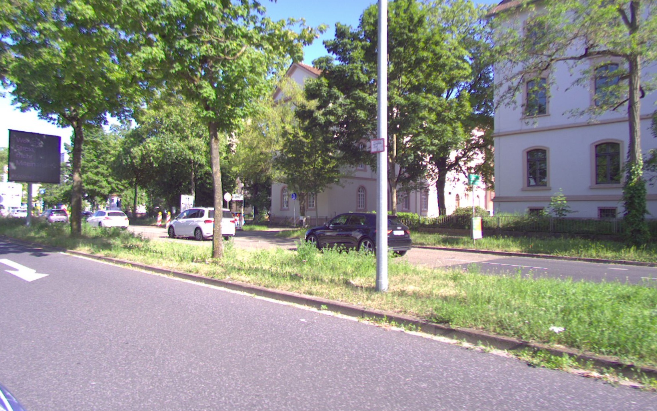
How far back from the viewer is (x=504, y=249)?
51.5 ft

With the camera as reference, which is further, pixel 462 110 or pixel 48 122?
pixel 462 110

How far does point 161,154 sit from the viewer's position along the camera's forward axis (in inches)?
1531

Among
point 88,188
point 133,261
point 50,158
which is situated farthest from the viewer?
point 88,188

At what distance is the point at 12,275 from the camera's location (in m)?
8.80

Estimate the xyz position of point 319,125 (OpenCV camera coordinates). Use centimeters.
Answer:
(-47, -412, 2095)

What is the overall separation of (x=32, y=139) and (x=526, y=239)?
25.4 m

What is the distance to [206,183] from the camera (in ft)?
170

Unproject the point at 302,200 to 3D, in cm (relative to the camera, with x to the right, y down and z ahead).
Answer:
(-220, -41, 3423)

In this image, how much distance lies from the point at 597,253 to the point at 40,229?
2415 centimetres

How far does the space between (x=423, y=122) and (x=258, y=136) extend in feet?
55.3

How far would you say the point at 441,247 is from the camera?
56.4 ft

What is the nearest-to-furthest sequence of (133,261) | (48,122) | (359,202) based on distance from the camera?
(133,261) → (48,122) → (359,202)

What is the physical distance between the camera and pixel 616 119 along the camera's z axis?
21.2m

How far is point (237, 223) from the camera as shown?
19.5 meters

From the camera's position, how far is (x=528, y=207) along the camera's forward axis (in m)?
24.1

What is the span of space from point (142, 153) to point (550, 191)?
34.6 metres

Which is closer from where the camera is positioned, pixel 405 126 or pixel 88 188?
pixel 405 126

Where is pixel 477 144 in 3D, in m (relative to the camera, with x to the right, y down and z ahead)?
(12.26, -4.89, 33.08)

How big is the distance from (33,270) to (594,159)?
25.2 m

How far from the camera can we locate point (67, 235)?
51.6ft

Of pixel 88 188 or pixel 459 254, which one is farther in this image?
pixel 88 188

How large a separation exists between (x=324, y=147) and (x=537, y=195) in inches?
508
